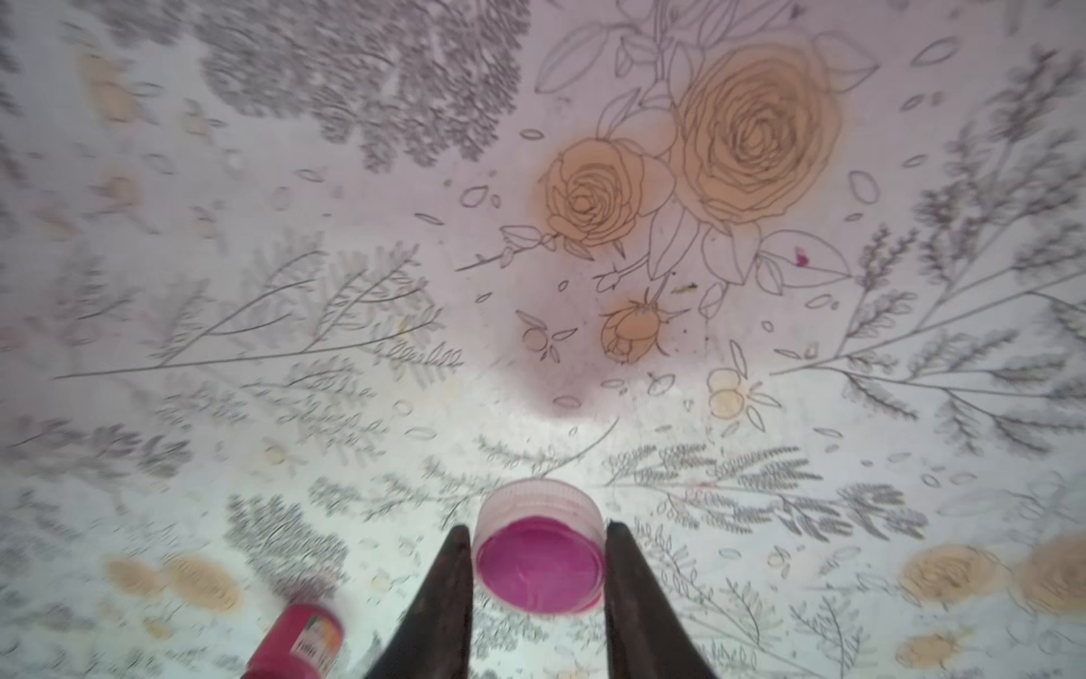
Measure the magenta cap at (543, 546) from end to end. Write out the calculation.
True span ~ 2.9 cm
Edges: (473, 545), (603, 547)
Span in pixels = sqrt((603 - 473)**2 + (547 - 545)**2) = 130 px
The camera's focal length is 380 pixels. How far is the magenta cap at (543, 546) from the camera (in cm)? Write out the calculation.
Depth = focal length * true span / span in pixels = 380 * 2.9 / 130 = 8.5 cm
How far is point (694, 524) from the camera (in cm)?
13.3
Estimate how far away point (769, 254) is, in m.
0.10
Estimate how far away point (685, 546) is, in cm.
13.7
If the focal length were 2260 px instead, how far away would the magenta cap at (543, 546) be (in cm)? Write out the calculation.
Depth = focal length * true span / span in pixels = 2260 * 2.9 / 130 = 50.4 cm
